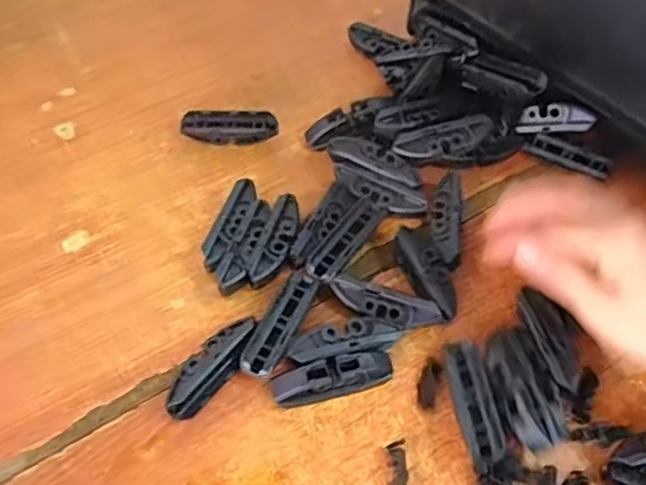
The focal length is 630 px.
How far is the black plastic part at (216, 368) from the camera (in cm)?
37.4
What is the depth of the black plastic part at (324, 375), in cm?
37.2
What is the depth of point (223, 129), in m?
0.473
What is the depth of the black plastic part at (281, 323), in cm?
39.0
